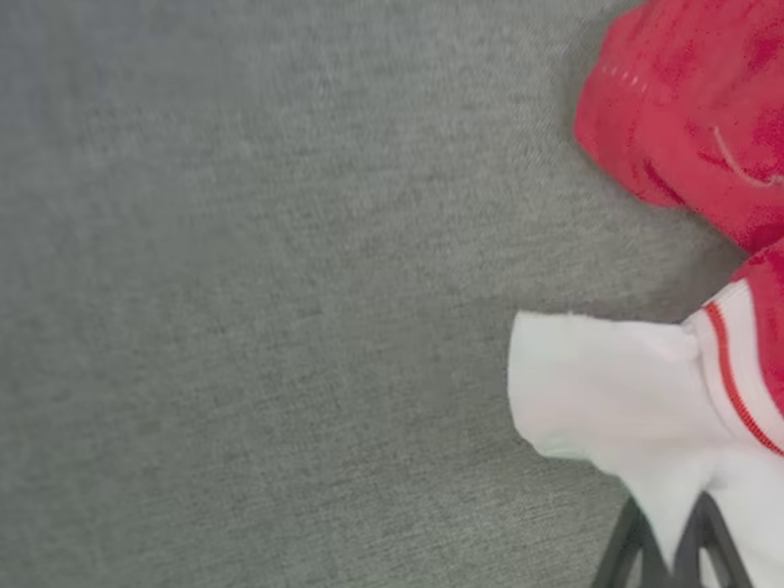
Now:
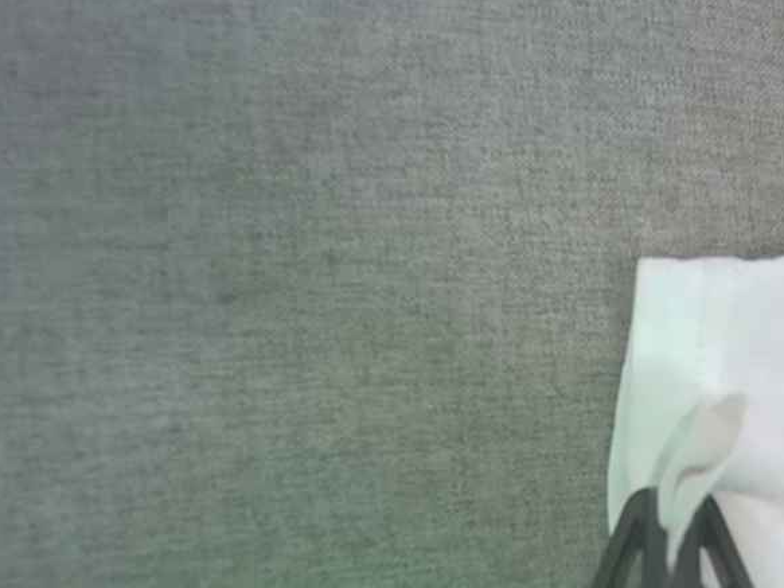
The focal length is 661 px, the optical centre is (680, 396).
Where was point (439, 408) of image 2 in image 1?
out of view
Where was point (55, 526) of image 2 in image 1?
out of view
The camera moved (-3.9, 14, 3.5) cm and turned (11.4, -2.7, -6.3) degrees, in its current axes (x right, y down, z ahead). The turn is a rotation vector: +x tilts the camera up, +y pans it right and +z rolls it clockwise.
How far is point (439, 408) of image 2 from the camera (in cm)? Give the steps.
Same point in image 1: out of view, so can't triangulate
Depth by eye ≈ 11.0 cm
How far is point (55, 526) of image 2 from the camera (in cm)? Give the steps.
Same point in image 1: out of view, so can't triangulate
Depth by eye ≈ 9.5 cm
